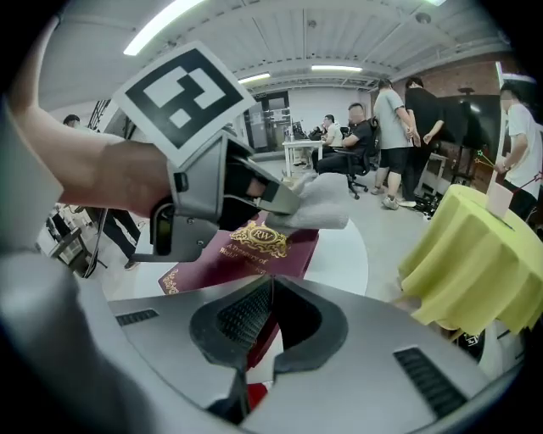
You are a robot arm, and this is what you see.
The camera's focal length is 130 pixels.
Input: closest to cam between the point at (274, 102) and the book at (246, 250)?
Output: It looks like the book at (246, 250) is nearer.
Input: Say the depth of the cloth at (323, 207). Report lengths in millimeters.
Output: Close to 160 millimeters.
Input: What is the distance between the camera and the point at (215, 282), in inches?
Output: The depth is 5.1 inches.
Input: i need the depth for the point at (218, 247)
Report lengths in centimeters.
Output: Roughly 17.7 centimeters.
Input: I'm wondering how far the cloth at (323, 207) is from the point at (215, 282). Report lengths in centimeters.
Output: My estimate is 16.1 centimeters.
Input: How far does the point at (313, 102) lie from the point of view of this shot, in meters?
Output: 3.557 meters from the camera.
